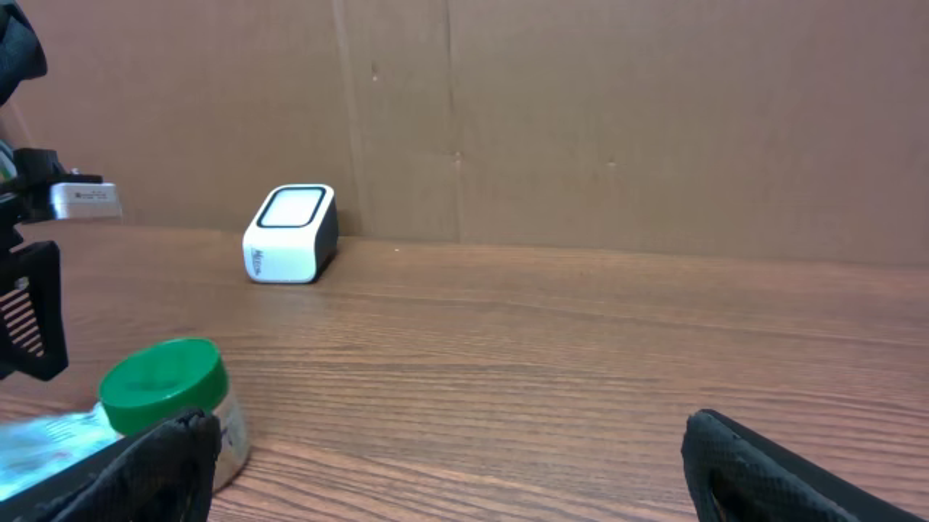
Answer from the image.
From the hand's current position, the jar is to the left.
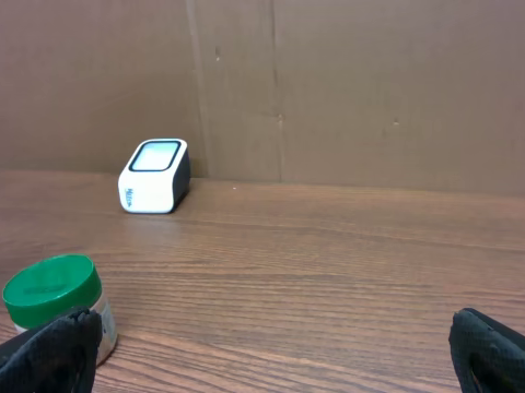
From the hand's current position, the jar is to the left.
